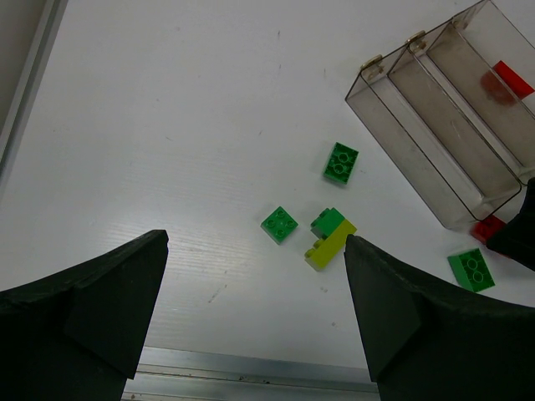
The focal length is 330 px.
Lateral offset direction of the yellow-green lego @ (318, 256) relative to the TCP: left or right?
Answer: right
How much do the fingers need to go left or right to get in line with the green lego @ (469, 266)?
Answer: right by 24.7 centimetres
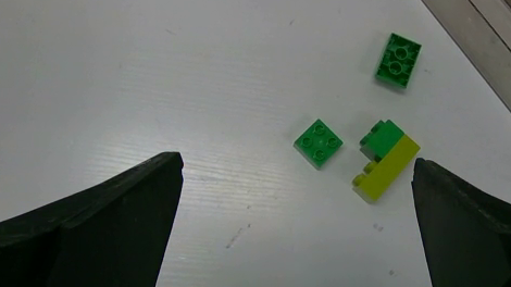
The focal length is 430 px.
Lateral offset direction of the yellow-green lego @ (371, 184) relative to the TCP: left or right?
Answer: right
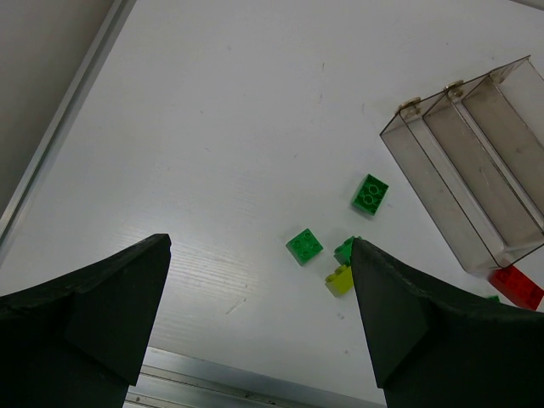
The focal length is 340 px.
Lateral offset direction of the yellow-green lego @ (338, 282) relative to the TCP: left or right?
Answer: right
